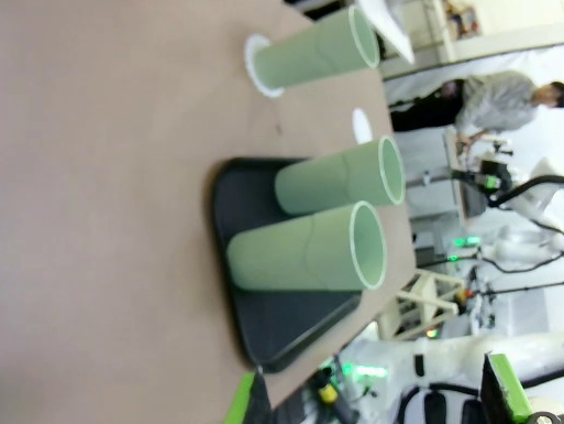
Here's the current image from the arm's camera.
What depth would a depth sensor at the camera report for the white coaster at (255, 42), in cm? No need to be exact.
53 cm.
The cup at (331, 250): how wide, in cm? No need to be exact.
7 cm.
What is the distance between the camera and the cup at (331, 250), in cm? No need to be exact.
36 cm.
